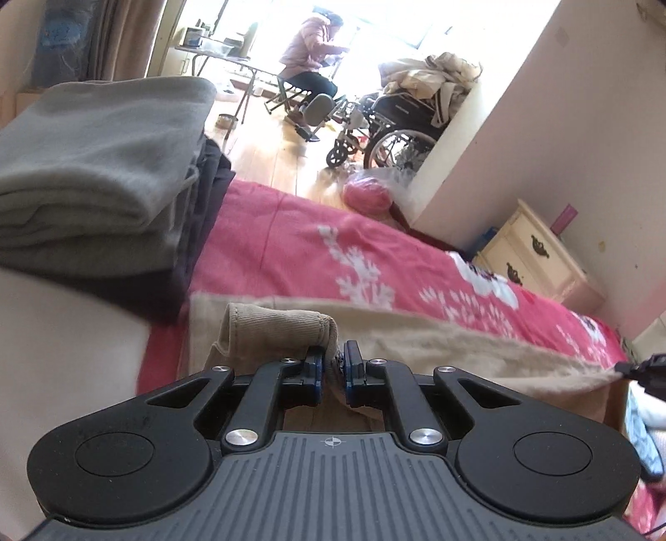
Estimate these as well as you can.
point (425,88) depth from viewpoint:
1.37 metres
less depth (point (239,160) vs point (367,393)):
point (367,393)
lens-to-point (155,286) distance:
0.18 metres
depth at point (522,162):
1.29 metres
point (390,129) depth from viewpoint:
1.60 metres
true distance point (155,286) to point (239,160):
1.47 metres
